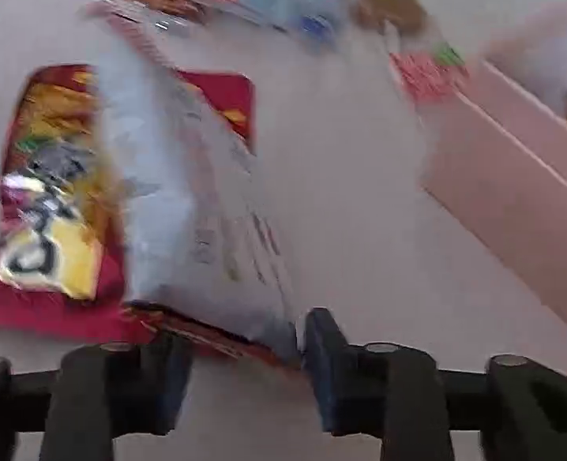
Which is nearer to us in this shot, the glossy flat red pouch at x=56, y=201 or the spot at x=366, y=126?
the glossy flat red pouch at x=56, y=201
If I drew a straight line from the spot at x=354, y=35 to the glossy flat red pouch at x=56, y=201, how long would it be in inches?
6.6in
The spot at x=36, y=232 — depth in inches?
7.2in
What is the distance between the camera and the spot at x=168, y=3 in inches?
10.1in
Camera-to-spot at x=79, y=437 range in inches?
2.7in
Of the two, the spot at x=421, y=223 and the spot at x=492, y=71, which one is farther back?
the spot at x=421, y=223
